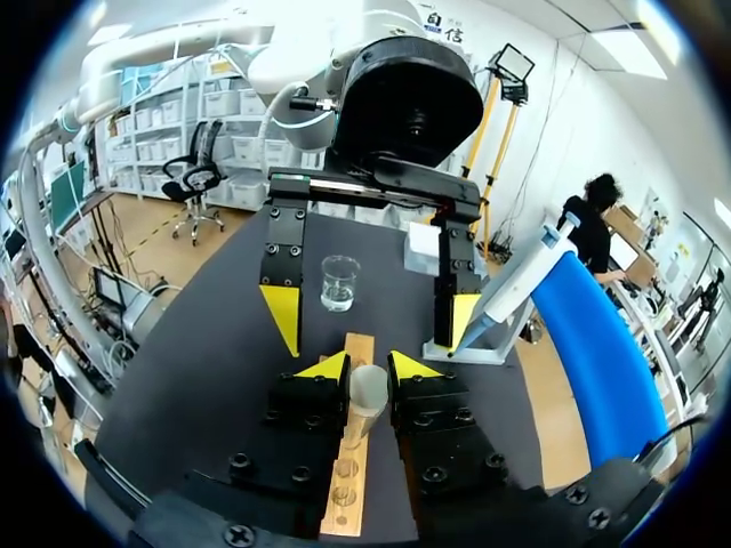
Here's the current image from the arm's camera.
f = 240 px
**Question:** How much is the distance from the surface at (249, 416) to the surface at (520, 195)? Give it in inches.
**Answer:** Roughly 107.0in.

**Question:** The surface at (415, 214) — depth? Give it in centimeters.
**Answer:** Roughly 206.7cm.

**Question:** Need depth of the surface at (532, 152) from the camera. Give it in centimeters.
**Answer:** Roughly 181.3cm.

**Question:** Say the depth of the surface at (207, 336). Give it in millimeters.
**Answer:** Roughly 320mm.

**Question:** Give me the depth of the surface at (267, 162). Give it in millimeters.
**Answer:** Roughly 1684mm.

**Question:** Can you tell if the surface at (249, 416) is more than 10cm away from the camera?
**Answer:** Yes.

